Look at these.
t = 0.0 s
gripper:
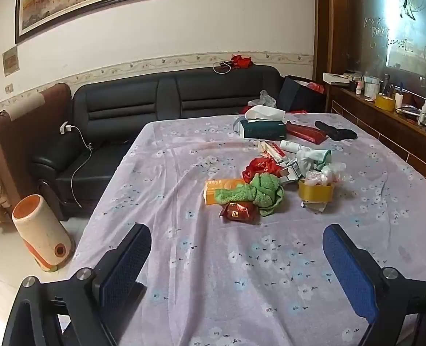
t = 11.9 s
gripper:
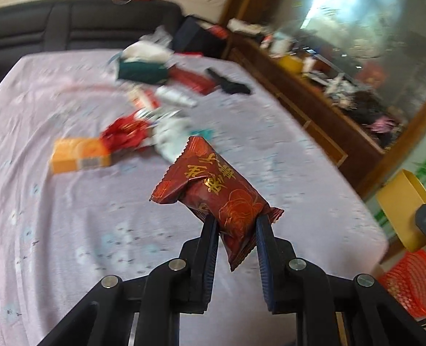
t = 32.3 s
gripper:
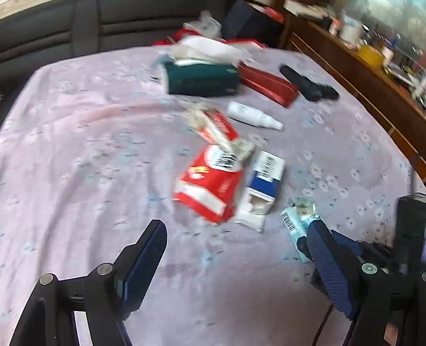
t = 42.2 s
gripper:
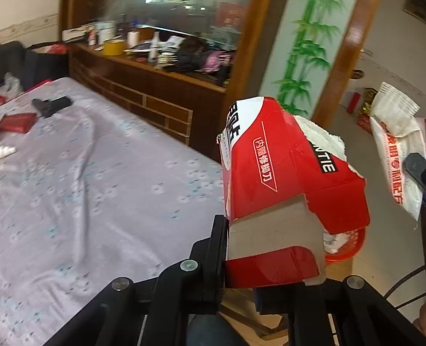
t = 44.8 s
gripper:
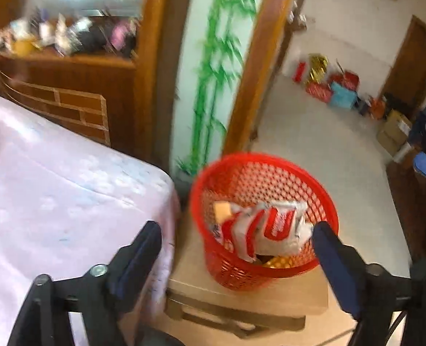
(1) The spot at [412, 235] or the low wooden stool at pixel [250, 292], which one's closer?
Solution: It's the low wooden stool at pixel [250, 292].
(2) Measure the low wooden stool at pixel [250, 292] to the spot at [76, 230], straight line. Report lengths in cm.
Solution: Estimated: 31.3 cm.
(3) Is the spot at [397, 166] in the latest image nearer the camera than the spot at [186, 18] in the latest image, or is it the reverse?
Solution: The spot at [186, 18] in the latest image is in front.
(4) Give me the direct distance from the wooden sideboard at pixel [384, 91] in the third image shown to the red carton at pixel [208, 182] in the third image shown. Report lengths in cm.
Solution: Best guess: 69.9 cm.
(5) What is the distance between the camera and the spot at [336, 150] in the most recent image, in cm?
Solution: It's about 209.7 cm away.
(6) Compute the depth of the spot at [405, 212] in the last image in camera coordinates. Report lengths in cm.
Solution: About 143.0 cm.
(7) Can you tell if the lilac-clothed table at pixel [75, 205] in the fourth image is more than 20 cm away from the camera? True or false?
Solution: True
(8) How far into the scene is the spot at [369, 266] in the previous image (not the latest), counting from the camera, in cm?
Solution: 121.3 cm.
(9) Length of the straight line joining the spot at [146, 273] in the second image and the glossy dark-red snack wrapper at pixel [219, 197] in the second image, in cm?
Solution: 20.0 cm or so.
